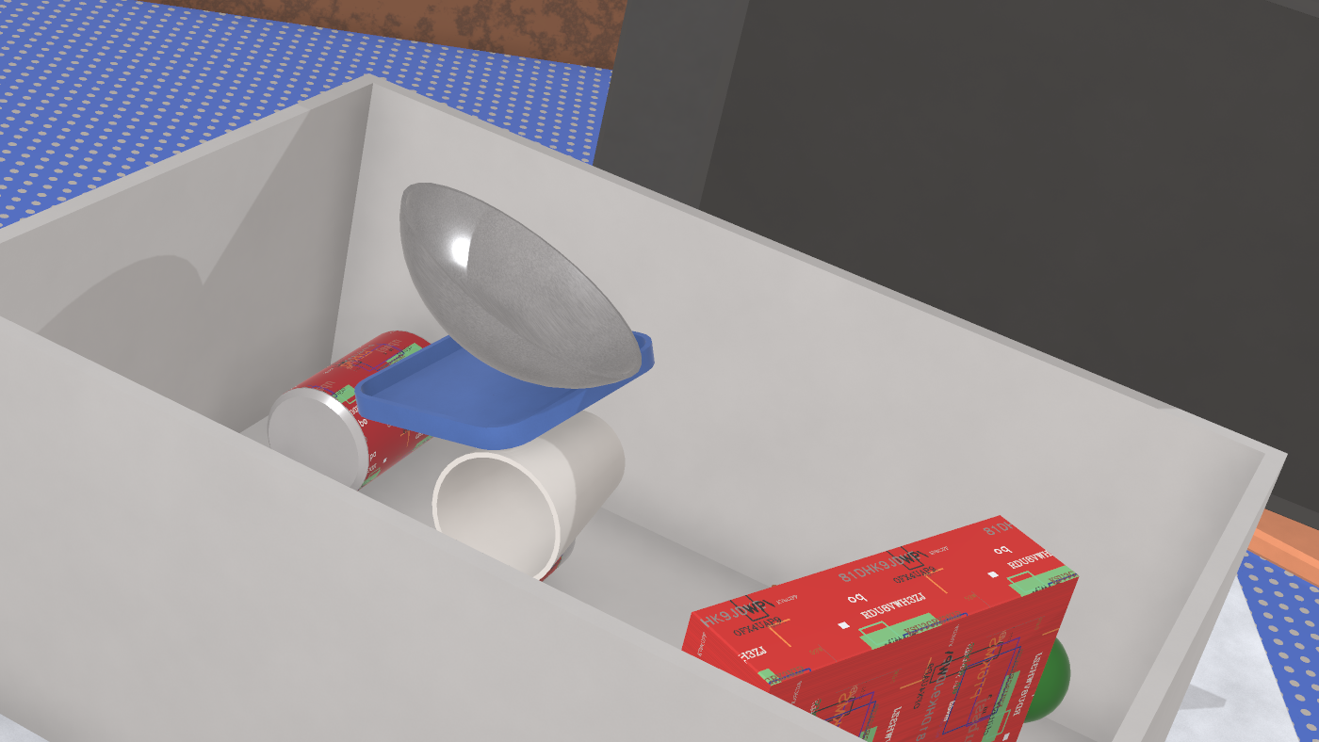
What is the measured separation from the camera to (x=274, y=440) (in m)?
1.257

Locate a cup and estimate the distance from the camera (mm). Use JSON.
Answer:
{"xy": [515, 505], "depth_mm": 1182}

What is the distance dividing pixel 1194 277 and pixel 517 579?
22.00 inches

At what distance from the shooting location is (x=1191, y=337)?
49.59 inches

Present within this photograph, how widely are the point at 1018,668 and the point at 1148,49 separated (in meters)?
0.382

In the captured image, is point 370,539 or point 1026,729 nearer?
point 370,539

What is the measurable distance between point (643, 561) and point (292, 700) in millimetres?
371

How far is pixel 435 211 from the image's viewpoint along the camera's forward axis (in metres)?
1.160

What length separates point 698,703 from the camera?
83.8 cm

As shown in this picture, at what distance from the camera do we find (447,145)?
1274 millimetres

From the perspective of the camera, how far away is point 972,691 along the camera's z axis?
3.441 ft

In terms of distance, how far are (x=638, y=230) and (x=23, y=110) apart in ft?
8.645

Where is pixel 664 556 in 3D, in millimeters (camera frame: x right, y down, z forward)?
(3, 116, 1288)

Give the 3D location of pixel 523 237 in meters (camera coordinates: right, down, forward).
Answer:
(-0.079, -0.078, 1.200)

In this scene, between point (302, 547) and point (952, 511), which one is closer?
point (302, 547)

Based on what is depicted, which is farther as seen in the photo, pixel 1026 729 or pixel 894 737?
pixel 1026 729

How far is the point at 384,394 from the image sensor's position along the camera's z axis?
118.8 cm

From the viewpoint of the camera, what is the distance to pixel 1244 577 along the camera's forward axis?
3103 millimetres
